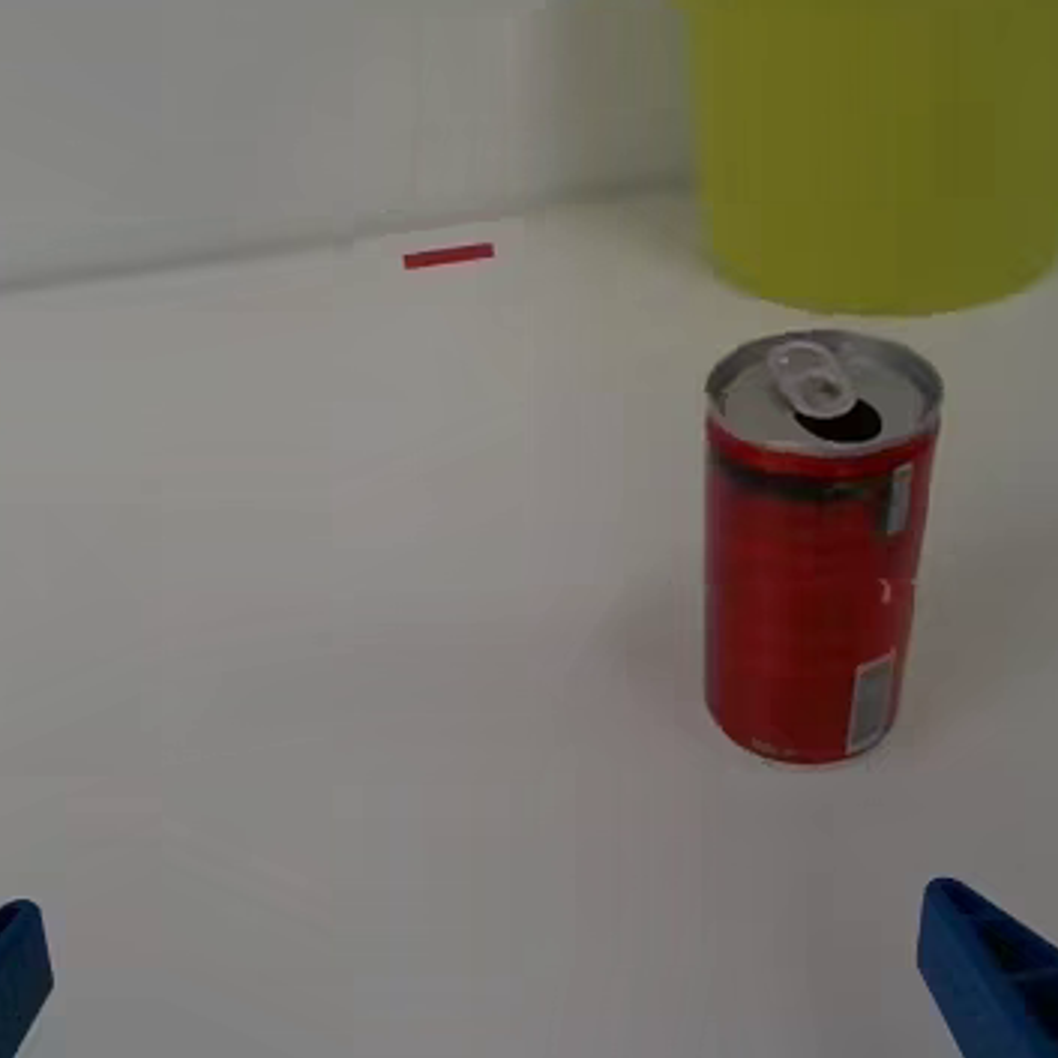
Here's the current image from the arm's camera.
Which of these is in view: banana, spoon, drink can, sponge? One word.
can
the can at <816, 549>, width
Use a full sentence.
The span of the can at <816, 549> from edge to edge is 5.0 cm.
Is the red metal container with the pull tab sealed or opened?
It's been opened, and the hole in its top is showing.
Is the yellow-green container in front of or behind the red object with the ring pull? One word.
behind
